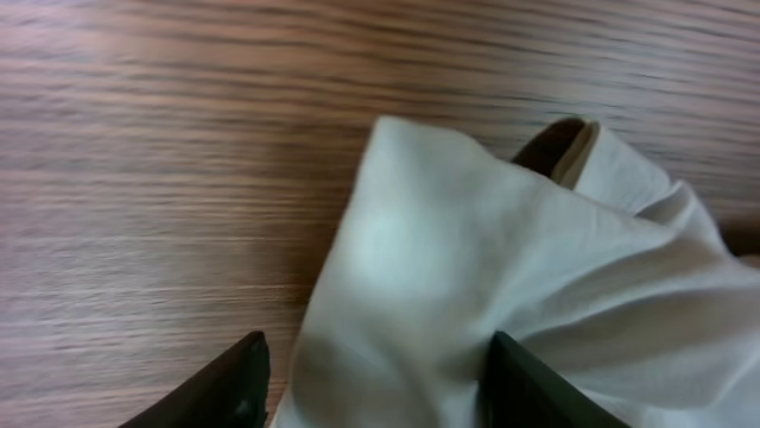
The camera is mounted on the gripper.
lateral correction for the fabric near <576, 259> - Right.
Image vertical correction to aim the jaws at the fabric near <576, 259> - Up.
range to the fabric near <576, 259> - 109 mm.
